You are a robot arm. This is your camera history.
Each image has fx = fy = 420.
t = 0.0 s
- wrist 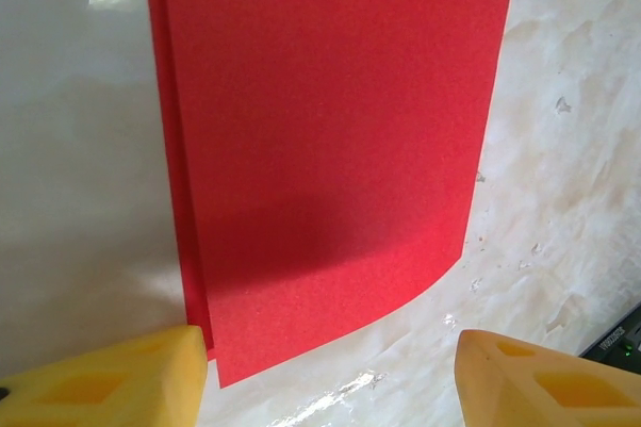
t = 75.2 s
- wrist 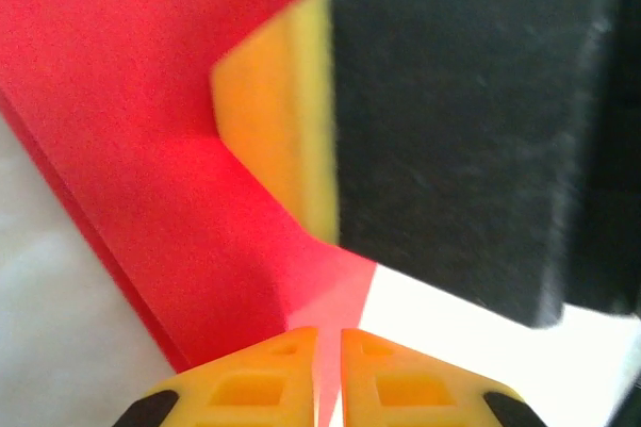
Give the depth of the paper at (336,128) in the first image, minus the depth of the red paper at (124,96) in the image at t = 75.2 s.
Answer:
0.9 inches
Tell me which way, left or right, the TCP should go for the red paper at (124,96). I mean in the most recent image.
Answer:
Left
